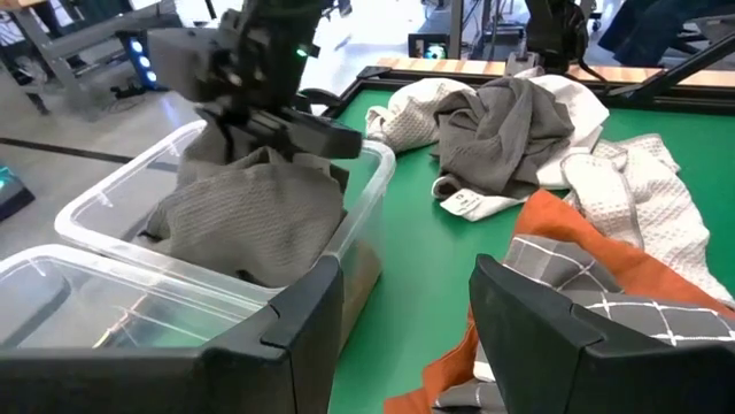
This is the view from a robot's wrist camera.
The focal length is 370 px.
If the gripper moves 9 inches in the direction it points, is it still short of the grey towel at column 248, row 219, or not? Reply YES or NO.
NO
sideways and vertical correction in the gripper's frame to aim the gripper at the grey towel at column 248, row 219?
Left: 3.7 inches, down: 1.5 inches
